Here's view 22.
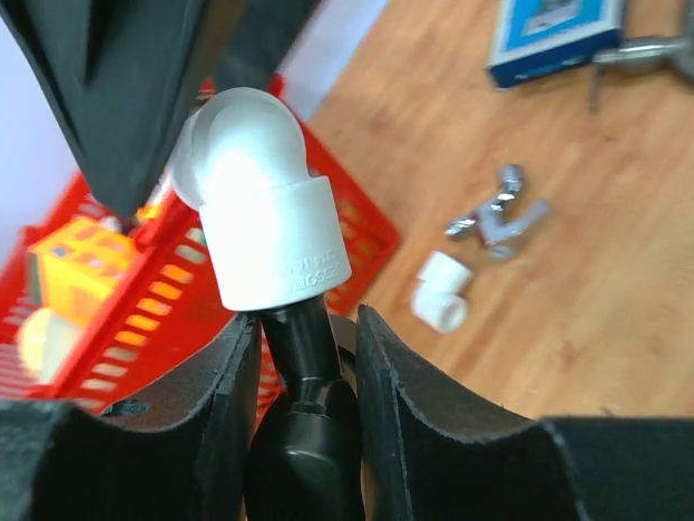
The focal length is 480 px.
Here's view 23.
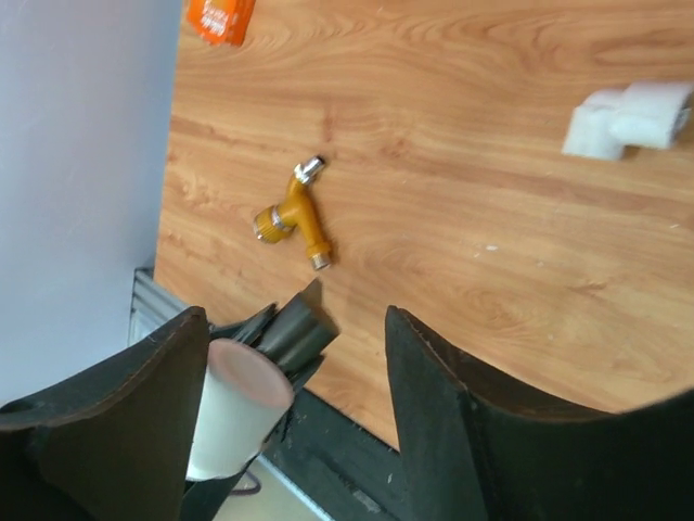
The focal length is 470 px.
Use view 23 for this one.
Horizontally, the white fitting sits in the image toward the right.
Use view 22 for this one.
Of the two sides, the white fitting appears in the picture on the left.
